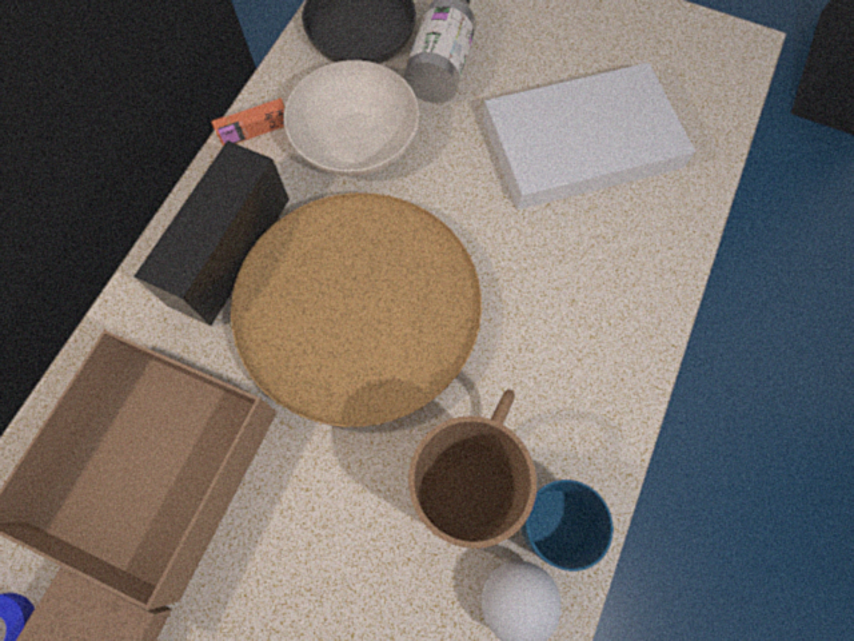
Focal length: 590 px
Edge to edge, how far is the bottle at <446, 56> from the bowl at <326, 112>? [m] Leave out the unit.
0.009
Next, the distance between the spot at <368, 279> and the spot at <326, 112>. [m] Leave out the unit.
0.221
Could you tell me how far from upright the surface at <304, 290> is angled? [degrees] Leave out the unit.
90
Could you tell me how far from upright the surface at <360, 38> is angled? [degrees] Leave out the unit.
90
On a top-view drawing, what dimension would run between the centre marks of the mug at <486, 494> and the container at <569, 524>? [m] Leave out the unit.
0.090
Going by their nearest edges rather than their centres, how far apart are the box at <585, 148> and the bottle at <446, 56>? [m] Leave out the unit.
0.036
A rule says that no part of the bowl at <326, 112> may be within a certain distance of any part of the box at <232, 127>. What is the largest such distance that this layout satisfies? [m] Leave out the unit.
0.009
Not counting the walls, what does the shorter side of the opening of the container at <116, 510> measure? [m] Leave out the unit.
0.159
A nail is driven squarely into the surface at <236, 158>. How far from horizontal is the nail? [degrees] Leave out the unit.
90
